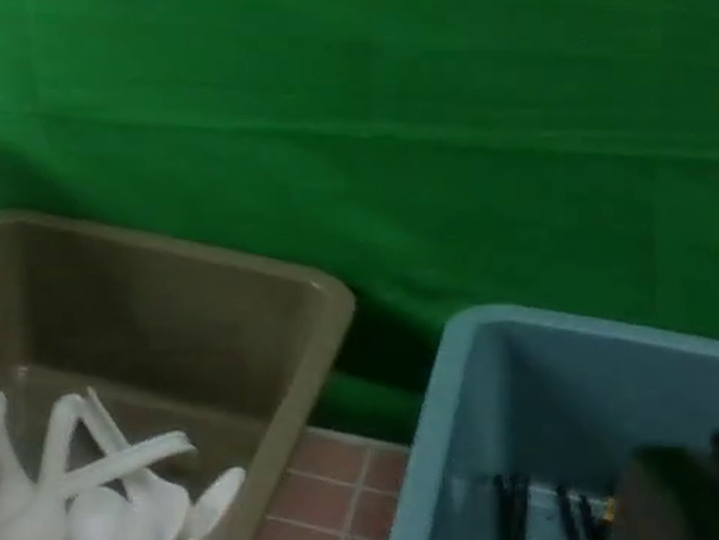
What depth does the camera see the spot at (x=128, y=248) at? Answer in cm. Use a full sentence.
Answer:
The range from the camera to the spot at (x=128, y=248) is 74.6 centimetres.
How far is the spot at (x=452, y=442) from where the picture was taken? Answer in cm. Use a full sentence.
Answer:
The camera's distance to the spot at (x=452, y=442) comes out to 62.2 centimetres.
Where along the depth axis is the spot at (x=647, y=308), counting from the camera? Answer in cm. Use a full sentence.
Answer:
The spot at (x=647, y=308) has a depth from the camera of 70.9 centimetres.
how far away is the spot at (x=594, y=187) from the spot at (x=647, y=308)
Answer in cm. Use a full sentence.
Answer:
The distance of the spot at (x=647, y=308) from the spot at (x=594, y=187) is about 7.0 centimetres.
